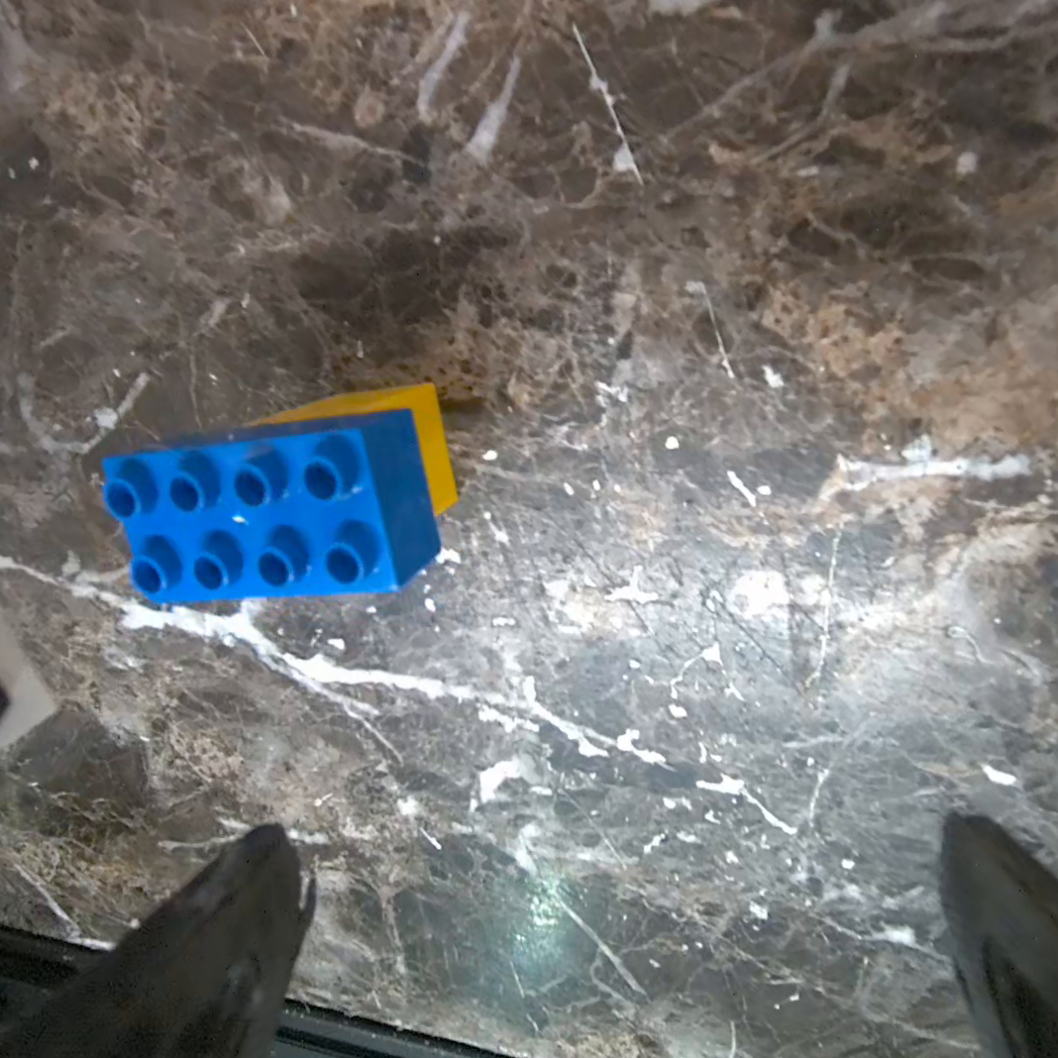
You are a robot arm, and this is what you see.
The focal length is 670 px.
Query: What's the real length of the dark blue brick at pixel (x=276, y=508), longest dimension?
Result: 0.065 m
Query: what depth is the dark blue brick at pixel (x=276, y=508) at
Result: 0.133 m
